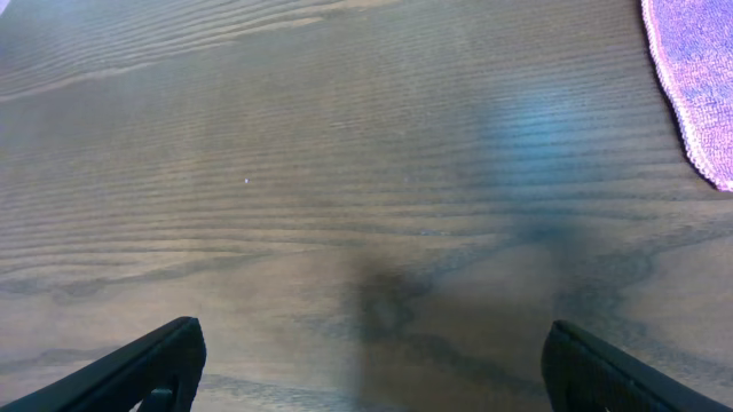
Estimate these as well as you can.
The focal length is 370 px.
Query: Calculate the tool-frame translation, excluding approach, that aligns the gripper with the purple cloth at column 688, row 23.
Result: 16.2 cm right; 7.3 cm up
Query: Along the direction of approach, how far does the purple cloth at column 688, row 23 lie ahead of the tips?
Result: 13.8 cm
